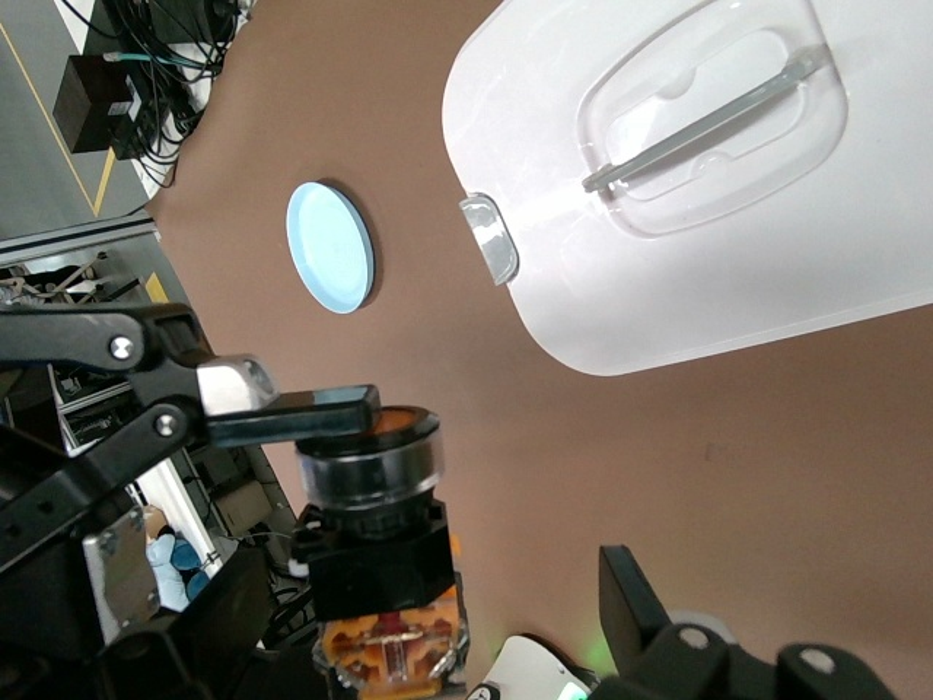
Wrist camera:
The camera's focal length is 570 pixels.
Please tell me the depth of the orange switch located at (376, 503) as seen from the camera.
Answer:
About 22.0 centimeters.
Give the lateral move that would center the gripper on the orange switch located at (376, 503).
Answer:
From here, 2.5 centimeters to the left.
